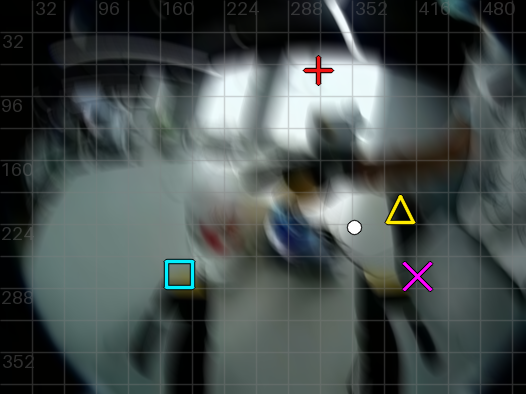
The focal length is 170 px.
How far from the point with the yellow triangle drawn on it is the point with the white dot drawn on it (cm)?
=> It's about 139 centimeters.
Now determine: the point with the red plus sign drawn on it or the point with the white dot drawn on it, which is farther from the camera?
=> The point with the red plus sign drawn on it is more distant.
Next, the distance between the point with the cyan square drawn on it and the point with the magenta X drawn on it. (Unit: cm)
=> I get 42 centimeters.
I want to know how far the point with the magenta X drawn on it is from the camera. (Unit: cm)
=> Depth: 24 centimeters.
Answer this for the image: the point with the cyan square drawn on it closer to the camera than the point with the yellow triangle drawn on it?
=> Yep
